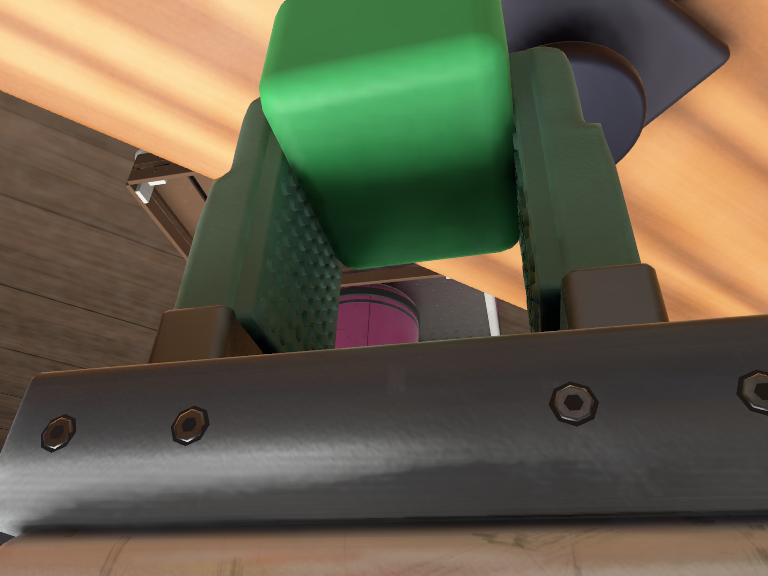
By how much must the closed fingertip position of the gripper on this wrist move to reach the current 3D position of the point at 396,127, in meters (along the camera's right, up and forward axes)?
(-0.005, -0.004, -0.032)

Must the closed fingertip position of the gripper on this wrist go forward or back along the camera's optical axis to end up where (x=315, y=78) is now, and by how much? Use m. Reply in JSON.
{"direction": "back", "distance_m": 0.036}

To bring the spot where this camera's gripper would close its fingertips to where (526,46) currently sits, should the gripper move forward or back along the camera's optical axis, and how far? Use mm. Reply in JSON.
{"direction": "forward", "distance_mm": 98}

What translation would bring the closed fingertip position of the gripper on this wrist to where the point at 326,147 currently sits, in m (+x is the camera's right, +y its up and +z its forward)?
(-0.016, -0.007, -0.028)

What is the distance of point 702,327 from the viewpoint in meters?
0.063

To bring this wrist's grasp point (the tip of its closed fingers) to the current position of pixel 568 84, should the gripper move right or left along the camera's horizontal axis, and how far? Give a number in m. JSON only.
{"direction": "right", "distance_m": 0.024}

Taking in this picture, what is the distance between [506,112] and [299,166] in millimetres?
36

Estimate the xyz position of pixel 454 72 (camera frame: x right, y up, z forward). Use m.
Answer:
(0.010, 0.032, 0.088)

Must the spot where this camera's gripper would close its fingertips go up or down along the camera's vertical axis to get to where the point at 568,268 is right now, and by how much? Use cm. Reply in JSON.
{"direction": "down", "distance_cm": 2.8}

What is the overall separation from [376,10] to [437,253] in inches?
1.86

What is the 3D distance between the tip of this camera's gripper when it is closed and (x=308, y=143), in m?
0.035

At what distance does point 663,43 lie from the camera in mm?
223

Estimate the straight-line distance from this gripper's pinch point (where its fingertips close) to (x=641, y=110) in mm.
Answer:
129

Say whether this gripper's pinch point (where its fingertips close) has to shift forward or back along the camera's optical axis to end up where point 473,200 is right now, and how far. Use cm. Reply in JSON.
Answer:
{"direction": "back", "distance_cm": 1.8}

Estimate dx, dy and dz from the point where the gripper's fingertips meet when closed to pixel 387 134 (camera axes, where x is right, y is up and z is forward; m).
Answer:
(-0.006, -0.005, -0.030)

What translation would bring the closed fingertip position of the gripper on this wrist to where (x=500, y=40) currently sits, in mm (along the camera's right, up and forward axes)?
(10, 6, -39)

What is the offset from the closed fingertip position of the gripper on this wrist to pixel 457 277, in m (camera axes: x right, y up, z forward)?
(0.038, -0.024, 0.237)

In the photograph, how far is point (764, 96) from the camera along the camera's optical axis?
253 mm

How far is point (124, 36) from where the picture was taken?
23.9cm
